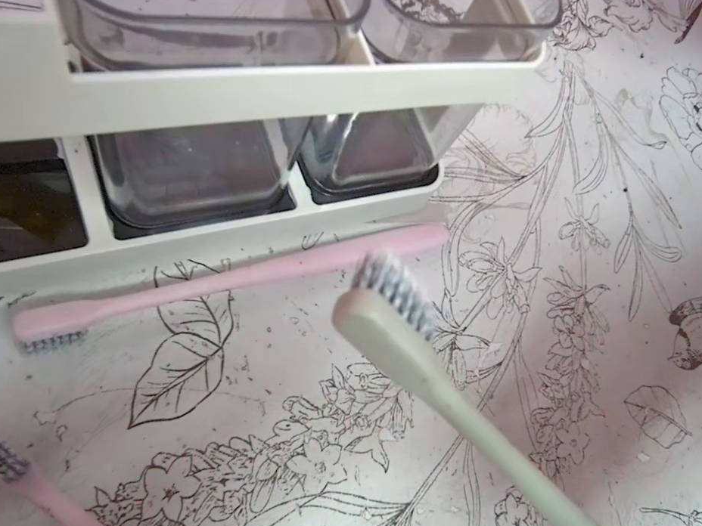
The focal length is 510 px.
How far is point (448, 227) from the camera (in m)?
0.269
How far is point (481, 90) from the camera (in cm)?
17.4
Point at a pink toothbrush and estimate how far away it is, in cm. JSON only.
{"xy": [53, 326], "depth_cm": 17.3}
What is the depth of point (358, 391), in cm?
21.7
